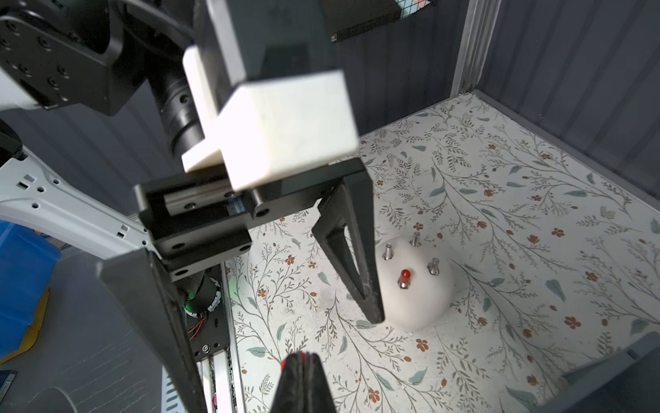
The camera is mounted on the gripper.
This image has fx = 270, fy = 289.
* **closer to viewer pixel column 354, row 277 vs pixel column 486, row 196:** Pixel column 354, row 277.
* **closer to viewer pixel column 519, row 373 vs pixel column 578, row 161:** Pixel column 519, row 373.
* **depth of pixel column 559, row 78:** 0.577 meters.
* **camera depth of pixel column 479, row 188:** 0.557 meters.
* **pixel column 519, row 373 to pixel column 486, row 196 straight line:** 0.285 meters.
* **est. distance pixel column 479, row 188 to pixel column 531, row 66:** 0.277 meters.
